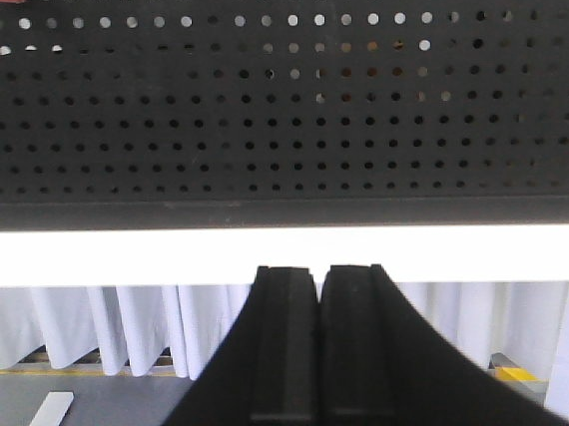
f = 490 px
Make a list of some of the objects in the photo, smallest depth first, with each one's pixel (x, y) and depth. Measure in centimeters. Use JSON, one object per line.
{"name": "black plastic part", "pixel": [433, 383], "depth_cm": 7.2}
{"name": "black plastic part", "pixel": [355, 386], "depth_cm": 7.4}
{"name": "black plastic part", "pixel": [264, 371], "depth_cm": 7.8}

